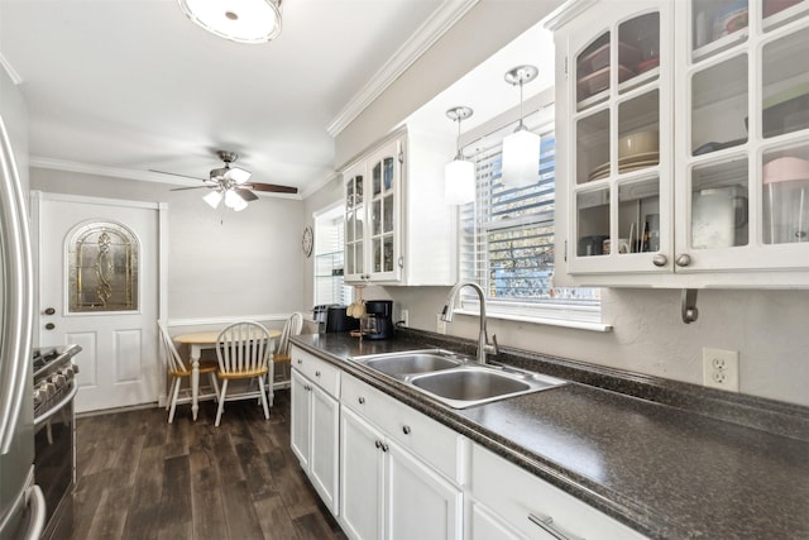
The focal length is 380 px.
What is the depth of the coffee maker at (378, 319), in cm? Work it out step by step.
Edge pixels: (378, 299), (378, 339)
True span: about 26.5 cm
Apparent span = 339 - 299 = 40 px
Depth = focal length * true span / apparent span = 380 * 26.5 / 40 = 251.8 cm
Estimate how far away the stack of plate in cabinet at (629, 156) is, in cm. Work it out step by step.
Edge pixels: (589, 173), (659, 156)
True span: about 19.7 cm
Apparent span = sqrt((659 - 589)^2 + (173 - 156)^2) = 72 px
Depth = focal length * true span / apparent span = 380 * 19.7 / 72 = 104.0 cm
